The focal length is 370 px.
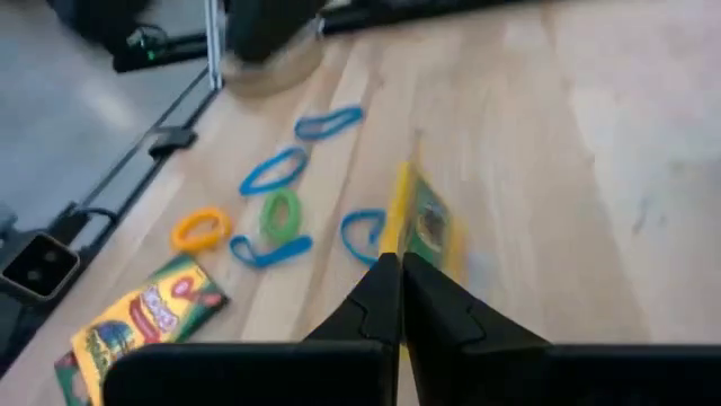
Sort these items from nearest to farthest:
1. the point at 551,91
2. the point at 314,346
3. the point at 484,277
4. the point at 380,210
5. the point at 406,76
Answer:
the point at 314,346 < the point at 484,277 < the point at 380,210 < the point at 551,91 < the point at 406,76

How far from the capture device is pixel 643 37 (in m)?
0.355

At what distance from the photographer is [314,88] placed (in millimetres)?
449

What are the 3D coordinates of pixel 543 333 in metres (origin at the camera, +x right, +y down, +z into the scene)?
(0.100, 0.071, 0.199)

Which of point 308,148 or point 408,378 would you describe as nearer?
point 408,378

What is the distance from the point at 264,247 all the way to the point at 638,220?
262 mm

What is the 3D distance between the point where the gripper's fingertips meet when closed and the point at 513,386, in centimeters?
6.8

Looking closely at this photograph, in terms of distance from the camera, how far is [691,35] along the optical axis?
13.30 inches

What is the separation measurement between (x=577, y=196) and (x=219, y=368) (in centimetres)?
27.3

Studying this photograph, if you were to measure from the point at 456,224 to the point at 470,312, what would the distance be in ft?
0.652

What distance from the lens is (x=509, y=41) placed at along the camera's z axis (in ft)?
1.358

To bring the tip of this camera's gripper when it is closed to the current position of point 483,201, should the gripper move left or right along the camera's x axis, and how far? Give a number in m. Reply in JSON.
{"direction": "right", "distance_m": 0.079}

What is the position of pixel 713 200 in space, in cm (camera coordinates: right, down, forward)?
(22.0, -0.3, 22.5)

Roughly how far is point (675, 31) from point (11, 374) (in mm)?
640

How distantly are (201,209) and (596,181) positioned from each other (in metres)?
0.326

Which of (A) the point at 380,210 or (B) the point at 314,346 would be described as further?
(A) the point at 380,210

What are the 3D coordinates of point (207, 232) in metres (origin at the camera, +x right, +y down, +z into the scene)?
(-0.134, 0.024, 0.315)

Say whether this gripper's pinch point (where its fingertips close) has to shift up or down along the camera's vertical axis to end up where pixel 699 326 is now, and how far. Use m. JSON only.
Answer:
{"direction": "down", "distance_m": 0.043}

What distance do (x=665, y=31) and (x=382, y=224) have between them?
346mm

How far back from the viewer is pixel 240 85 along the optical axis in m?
0.473

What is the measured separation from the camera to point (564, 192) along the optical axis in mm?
257

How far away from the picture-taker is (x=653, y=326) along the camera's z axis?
0.616 feet

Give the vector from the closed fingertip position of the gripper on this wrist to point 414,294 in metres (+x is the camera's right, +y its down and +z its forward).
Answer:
(0.001, 0.002, -0.025)

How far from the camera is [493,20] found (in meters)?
0.457

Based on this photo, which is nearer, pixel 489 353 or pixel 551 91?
pixel 489 353

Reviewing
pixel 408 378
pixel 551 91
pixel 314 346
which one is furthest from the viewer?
pixel 551 91

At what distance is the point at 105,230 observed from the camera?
360 millimetres
